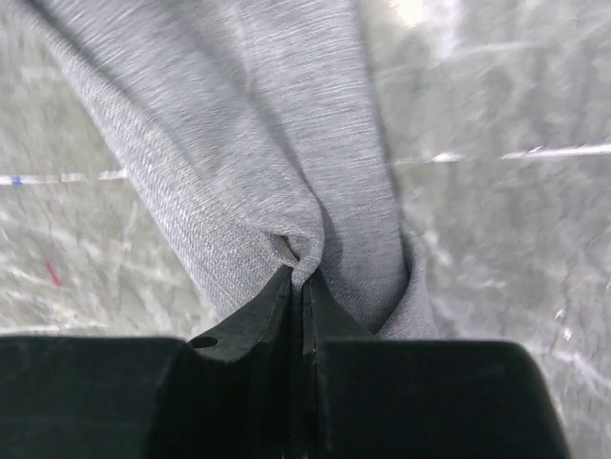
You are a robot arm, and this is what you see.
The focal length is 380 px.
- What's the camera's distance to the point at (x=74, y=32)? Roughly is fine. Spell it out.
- One hundred thirty-five millimetres
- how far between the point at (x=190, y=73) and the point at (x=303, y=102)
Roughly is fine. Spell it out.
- Forty-three millimetres
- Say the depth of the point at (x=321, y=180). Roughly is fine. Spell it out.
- One hundred forty millimetres
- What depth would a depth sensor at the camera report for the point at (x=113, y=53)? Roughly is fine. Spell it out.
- One hundred thirty-five millimetres
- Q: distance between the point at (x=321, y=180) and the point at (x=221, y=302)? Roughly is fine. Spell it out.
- Seventy millimetres
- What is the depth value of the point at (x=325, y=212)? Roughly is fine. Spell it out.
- One hundred forty-two millimetres
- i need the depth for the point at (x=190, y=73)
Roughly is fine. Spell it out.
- One hundred thirty-five millimetres
